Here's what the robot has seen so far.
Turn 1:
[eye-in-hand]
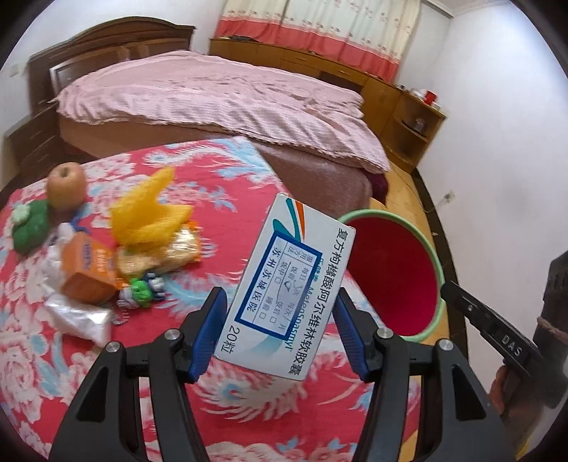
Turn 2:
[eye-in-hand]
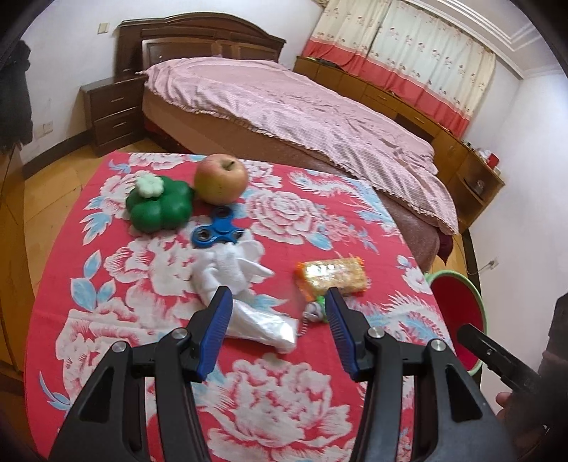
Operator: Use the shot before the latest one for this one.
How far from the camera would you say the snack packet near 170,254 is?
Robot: 19.2 cm
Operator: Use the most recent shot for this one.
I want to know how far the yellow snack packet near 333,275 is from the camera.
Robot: 24.0 cm
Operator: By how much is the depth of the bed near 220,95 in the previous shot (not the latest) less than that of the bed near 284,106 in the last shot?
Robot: 15.5 cm
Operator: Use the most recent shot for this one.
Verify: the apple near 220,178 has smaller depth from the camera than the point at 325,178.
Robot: yes
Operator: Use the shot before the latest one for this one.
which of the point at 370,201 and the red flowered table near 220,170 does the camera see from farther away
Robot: the point at 370,201
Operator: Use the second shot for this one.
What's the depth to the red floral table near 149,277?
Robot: 19.6 cm
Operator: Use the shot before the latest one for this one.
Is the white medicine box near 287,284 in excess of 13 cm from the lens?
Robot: no
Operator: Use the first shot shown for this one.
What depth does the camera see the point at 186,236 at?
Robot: 21.2 cm
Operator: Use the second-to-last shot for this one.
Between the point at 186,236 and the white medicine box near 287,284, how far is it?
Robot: 15.1 cm
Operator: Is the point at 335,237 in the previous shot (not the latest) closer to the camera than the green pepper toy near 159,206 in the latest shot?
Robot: yes
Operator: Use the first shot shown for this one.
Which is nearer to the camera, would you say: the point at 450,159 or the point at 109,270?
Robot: the point at 109,270
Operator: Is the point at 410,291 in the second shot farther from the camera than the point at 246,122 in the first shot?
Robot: no
